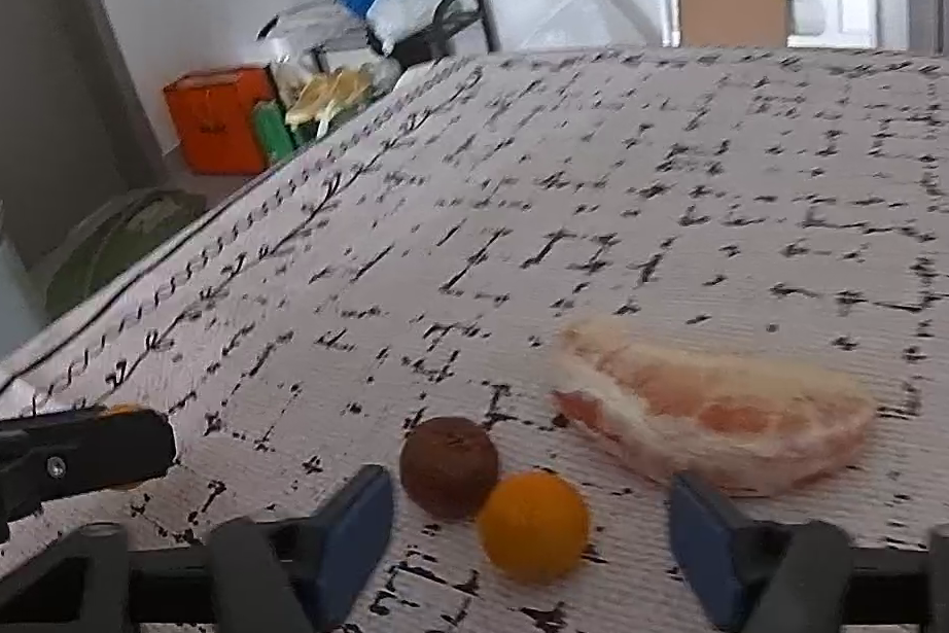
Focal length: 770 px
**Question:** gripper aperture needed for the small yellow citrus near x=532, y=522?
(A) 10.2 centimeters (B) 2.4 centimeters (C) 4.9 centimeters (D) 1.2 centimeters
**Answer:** B

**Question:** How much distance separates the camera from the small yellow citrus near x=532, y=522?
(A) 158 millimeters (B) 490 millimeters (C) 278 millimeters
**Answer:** A

